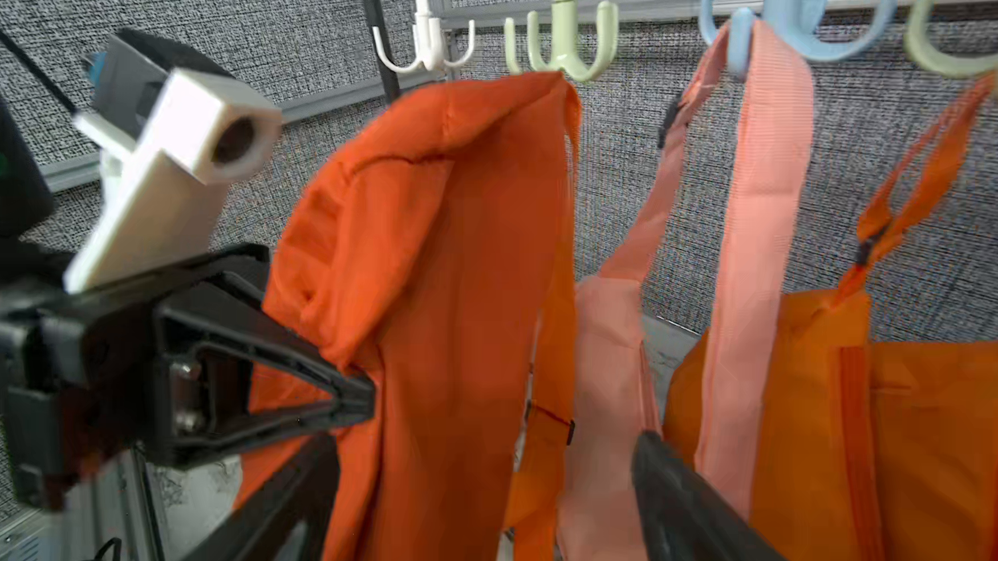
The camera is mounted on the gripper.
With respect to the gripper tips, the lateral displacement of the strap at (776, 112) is 0.130m right.
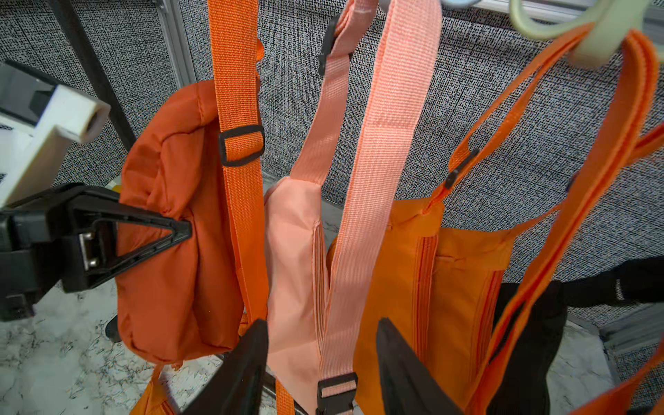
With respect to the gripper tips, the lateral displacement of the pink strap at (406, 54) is 0.038m right.
